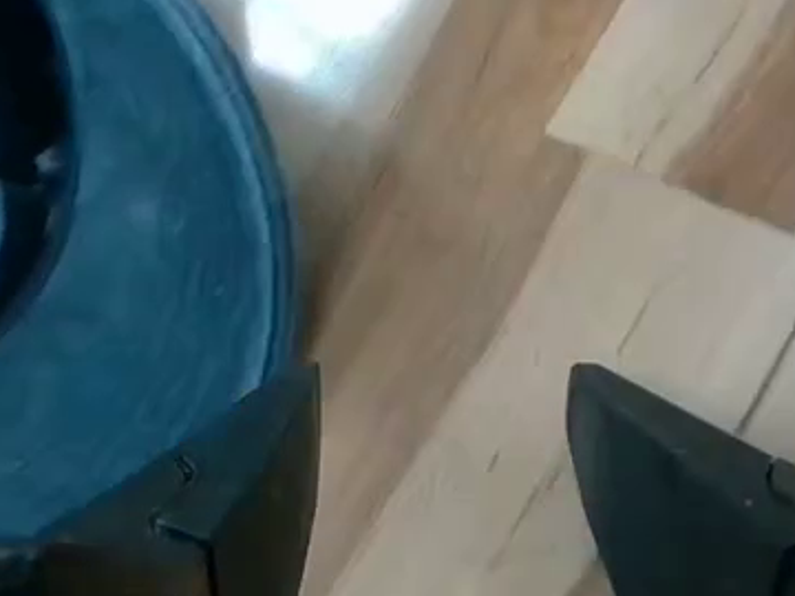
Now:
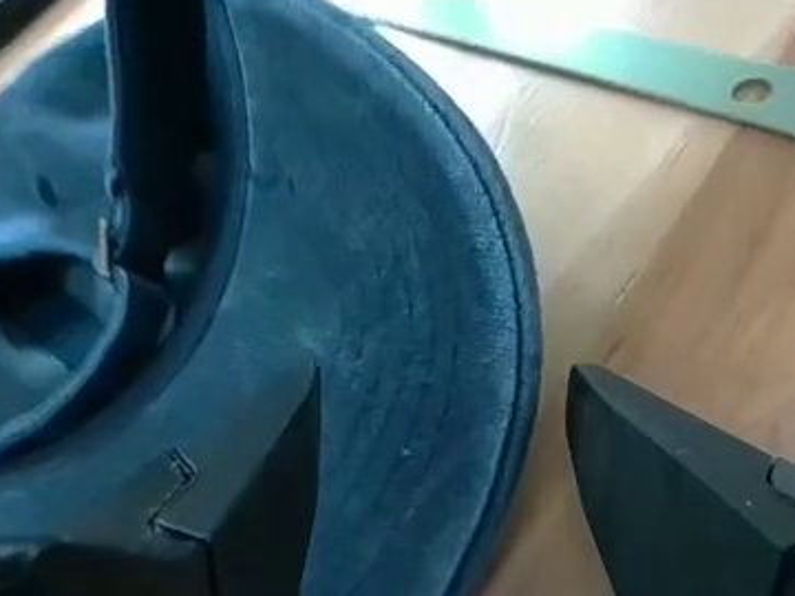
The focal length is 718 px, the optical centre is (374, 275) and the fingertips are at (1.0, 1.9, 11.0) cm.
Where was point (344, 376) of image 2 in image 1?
[171, 237]
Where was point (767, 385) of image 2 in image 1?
[486, 185]
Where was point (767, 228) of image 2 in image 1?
[495, 43]
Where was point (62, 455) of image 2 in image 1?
out of view
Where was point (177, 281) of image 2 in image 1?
[47, 179]
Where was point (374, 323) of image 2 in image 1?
[183, 194]
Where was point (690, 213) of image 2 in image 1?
[438, 39]
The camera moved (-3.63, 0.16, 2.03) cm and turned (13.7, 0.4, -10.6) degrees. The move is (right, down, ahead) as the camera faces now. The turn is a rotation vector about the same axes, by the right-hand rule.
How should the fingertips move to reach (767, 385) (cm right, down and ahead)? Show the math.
In image 1: (486, 185)
Lens distortion: small
With the camera's turn undone = (486, 185) rotated by (-13.7, -0.4, 10.6) degrees = (480, 378)
Shift in x = 480 - 767 = -287 px
Pixels from centre = 480 - 374 = 106 px
Depth = (focal length * move right - pixels from centre * move ahead) / shift = (718 * (-3.63) - 106 * 2.03) / (-287) = (-2606.34 - 215.18) / (-287) = -2821.52 / (-287) = 9.8 cm
Right of the camera = (x - centre x) * depth / focal length = (767 - 374) * 9.8 / 718 = 5.4 cm
Down from the camera = (y - centre y) * depth / focal length = (385 - 275) * 9.8 / 718 = 1.5 cm
Offset = (right, down, depth) - fingertips = (5.4, 1.5, 9.8) - (1.0, 1.9, 11.0) = (4.4, -0.4, -1.2) cm
Would closing now pinch that exact spot? maybe
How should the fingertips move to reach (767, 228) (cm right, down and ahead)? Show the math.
In image 1: (495, 43)
Lens distortion: small
With the camera's turn undone = (495, 43) rotated by (-13.7, -0.4, 10.6) degrees = (508, 246)
Shift in x = 508 - 767 = -259 px
Pixels from centre = 508 - 374 = 134 px
Depth = (focal length * move right - pixels from centre * move ahead) / shift = (718 * (-3.63) - 134 * 2.03) / (-259) = (-2606.34 - 272.02) / (-259) = -2878.36 / (-259) = 11.1 cm
Right of the camera = (x - centre x) * depth / focal length = (767 - 374) * 11.1 / 718 = 6.1 cm
Down from the camera = (y - centre y) * depth / focal length = (228 - 275) * 11.1 / 718 = -0.7 cm
Offset = (right, down, depth) - fingertips = (6.1, -0.7, 11.1) - (1.0, 1.9, 11.0) = (5.1, -2.6, 0.1) cm
Would closing now pinch that exact spot? no
